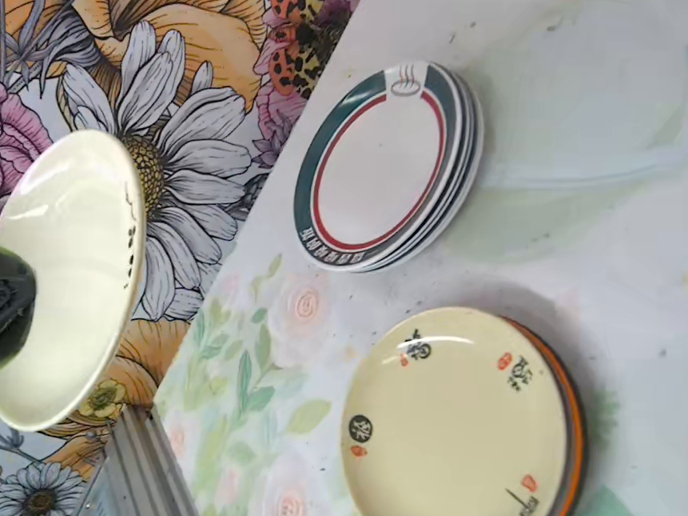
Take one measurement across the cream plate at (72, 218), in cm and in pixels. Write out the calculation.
Real span ≈ 14.5 cm
Edge pixels: (55, 422), (75, 130)
Span in the image = √((75 - 55)² + (422 - 130)²) = 293 px
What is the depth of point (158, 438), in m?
0.674
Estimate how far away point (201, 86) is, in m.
0.649
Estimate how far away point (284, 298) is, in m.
0.558
